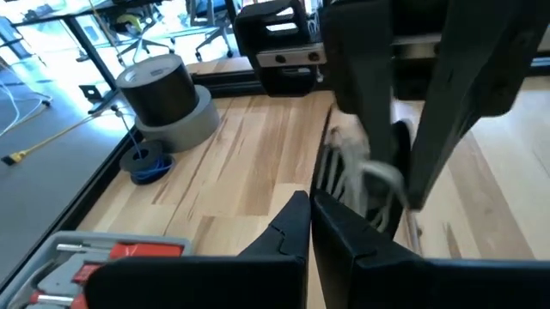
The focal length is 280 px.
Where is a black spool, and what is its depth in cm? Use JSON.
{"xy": [155, 85], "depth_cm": 40.6}
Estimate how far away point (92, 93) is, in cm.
270.2
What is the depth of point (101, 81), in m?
2.823
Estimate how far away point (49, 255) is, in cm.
33.9
